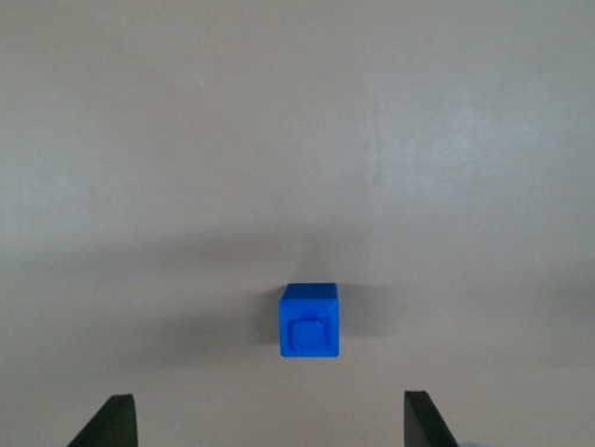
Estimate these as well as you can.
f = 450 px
<question>Is the blue block at (309,306) rightward of where the gripper currently is?</question>
<answer>yes</answer>
<question>What is the projected distance from the fingertips to the blue block at (309,306) along the approach direction (centimeters)? Roughly is fine. Don't use digits.</question>
<answer>nineteen centimetres</answer>
